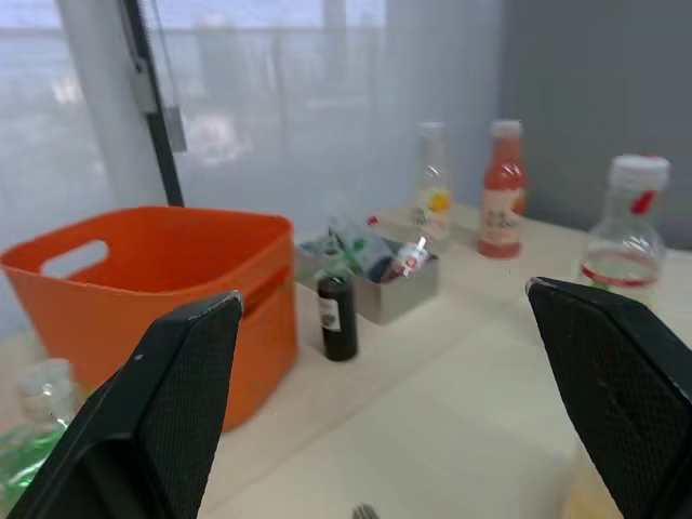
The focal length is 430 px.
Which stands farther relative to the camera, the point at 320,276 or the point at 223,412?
the point at 320,276

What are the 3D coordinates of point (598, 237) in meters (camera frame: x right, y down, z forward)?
(0.220, -0.018, 0.365)

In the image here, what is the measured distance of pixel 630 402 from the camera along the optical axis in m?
0.066

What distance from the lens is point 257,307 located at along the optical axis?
0.362 metres

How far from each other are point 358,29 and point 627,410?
3.166 ft

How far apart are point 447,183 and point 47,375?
0.541 meters

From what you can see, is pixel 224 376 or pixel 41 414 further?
pixel 41 414

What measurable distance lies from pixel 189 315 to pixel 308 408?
33.5cm

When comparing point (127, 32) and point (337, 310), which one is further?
point (127, 32)

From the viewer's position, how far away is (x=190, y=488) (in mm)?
70

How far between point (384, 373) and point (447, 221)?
304 millimetres

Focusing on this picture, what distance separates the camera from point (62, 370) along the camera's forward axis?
25.6 cm

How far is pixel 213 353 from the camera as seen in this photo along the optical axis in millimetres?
82

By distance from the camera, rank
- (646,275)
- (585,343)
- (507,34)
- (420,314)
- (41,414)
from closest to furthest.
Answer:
(585,343) < (41,414) < (646,275) < (420,314) < (507,34)

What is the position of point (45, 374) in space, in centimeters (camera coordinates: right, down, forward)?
(-18.0, 7.0, 25.2)

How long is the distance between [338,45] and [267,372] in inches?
28.84

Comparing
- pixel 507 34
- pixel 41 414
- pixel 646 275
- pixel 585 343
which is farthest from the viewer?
pixel 507 34

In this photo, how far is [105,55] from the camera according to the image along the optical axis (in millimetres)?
623

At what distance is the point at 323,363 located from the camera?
1.459ft

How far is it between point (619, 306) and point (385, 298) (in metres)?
0.411

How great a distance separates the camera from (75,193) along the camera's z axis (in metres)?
0.642

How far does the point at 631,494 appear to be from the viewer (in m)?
0.066

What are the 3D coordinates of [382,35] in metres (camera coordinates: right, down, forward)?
(0.082, -0.490, 0.929)
